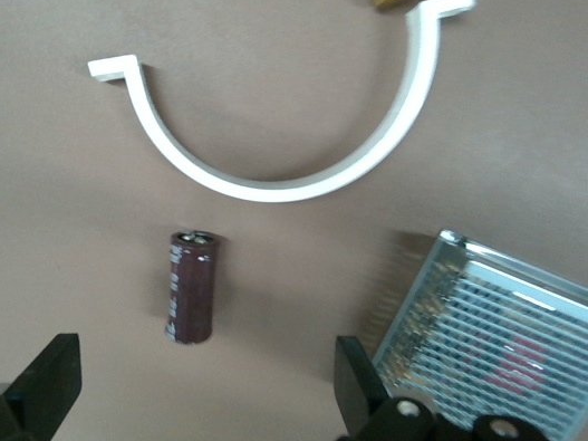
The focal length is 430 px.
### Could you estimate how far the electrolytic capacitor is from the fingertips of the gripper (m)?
0.08 m

